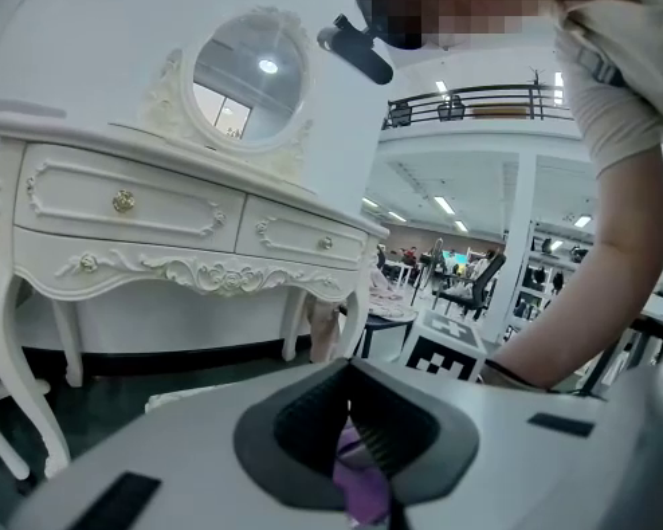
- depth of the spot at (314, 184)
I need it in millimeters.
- 903 mm
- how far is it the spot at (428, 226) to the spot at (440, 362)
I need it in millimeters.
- 5896 mm
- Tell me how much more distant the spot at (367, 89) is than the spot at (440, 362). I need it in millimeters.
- 835 mm
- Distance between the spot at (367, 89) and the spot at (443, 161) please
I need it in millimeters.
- 2824 mm
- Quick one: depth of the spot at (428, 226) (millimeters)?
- 5266 mm
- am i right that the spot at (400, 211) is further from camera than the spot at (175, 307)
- Yes
